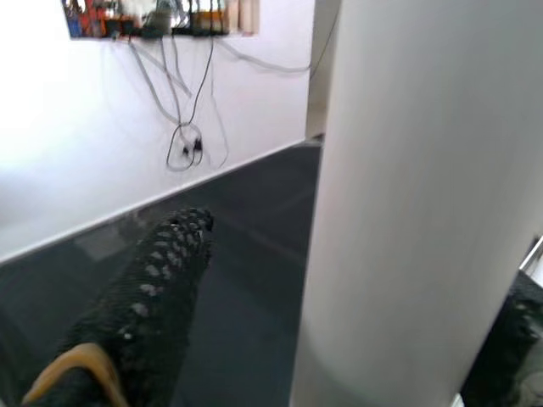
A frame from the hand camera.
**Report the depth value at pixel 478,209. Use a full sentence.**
The depth of pixel 478,209 is 0.049 metres.

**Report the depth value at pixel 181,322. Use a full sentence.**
The depth of pixel 181,322 is 0.066 metres.

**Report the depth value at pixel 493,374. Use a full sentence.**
The depth of pixel 493,374 is 0.063 metres.

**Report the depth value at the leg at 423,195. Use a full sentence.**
The depth of the leg at 423,195 is 0.049 metres.

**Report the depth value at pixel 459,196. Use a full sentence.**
The depth of pixel 459,196 is 0.048 metres.

